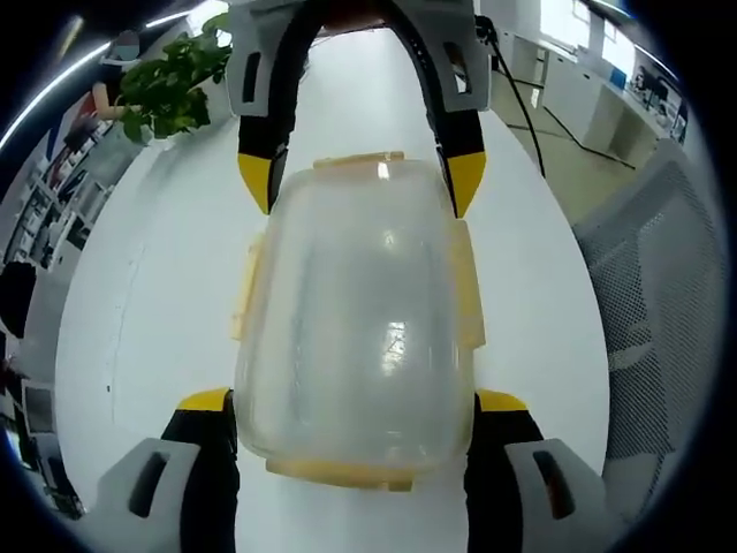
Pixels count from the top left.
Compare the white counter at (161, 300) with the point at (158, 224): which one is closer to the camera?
That's the white counter at (161, 300).

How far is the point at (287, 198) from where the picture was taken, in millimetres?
That's 149 mm.

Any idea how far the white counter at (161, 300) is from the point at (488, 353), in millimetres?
341 mm

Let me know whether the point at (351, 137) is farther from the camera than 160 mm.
Yes.

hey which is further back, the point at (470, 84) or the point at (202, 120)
My answer is the point at (202, 120).

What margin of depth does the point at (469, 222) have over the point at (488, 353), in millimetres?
I'd say 46 mm.

